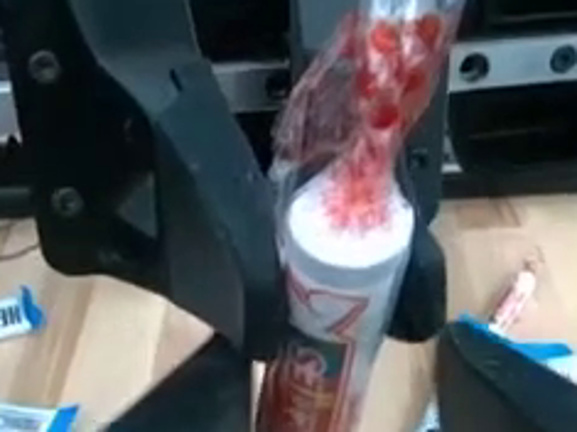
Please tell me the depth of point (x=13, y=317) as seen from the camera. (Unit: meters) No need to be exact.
Close to 0.44 meters.

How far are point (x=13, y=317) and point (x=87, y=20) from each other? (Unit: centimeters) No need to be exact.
~35 centimeters

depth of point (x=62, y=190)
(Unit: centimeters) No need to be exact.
Around 14 centimeters.

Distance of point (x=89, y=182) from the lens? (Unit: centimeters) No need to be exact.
Close to 14 centimeters.

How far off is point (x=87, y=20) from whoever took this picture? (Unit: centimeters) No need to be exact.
The depth is 12 centimeters.

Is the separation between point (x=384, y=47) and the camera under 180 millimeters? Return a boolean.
true

